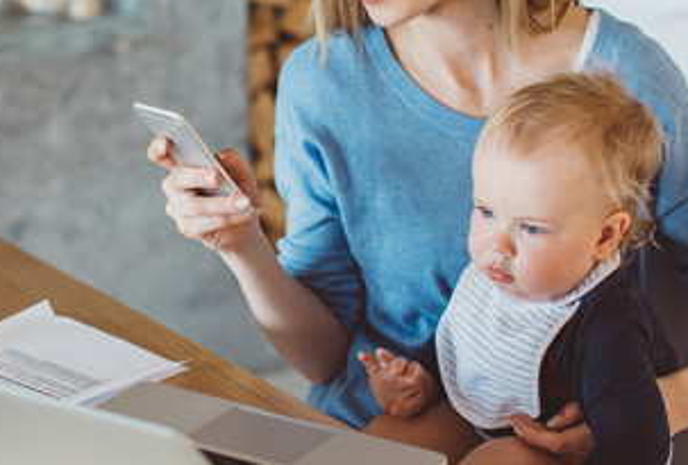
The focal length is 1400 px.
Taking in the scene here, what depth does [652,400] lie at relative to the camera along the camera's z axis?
50.5 inches

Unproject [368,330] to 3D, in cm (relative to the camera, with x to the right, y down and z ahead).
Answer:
(3, 11, 162)

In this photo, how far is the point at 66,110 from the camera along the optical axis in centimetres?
279

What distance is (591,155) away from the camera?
1.29 meters

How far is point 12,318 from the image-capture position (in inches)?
54.9

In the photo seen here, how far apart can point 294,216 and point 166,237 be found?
1.40 metres

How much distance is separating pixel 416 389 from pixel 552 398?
0.14 m

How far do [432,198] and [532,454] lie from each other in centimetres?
32

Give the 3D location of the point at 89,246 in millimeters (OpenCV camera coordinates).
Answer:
(-530, 28, 2909)

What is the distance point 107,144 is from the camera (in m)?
2.87

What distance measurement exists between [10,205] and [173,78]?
0.42 meters

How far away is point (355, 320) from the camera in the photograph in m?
1.64

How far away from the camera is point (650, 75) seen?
1.45m

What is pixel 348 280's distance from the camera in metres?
1.63

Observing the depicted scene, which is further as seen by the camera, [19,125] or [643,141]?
[19,125]

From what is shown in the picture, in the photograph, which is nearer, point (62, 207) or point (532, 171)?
point (532, 171)

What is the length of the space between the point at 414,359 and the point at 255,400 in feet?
1.18

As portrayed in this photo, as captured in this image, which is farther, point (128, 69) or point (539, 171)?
point (128, 69)

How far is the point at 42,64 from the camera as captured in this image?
2.73 metres

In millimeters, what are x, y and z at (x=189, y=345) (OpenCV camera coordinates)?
(-150, 110, 1360)

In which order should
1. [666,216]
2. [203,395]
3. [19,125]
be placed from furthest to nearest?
[19,125] > [666,216] > [203,395]

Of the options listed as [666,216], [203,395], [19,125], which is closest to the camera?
[203,395]

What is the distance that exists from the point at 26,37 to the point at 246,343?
90cm
